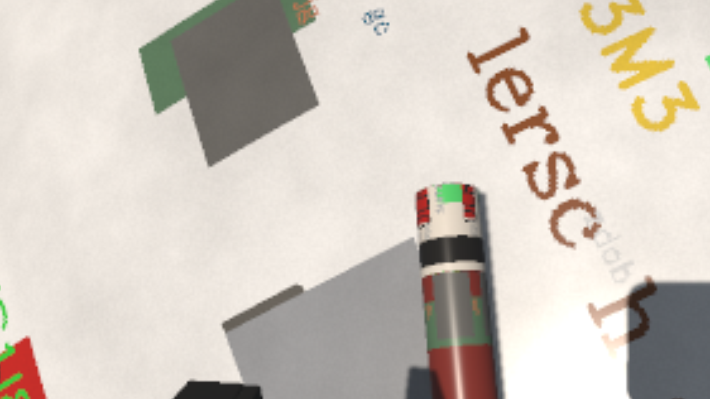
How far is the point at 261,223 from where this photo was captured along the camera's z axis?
0.663ft

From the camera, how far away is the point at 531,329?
17.2cm

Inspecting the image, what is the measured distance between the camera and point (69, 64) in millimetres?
240

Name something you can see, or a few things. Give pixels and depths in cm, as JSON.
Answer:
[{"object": "battery", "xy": [456, 301], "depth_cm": 16.5}]

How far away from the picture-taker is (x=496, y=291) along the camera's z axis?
177 mm

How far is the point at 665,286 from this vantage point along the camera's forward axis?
16.3cm

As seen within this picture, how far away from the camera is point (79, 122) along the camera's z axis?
23.3 cm

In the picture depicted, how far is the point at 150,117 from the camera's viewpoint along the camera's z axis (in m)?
0.223
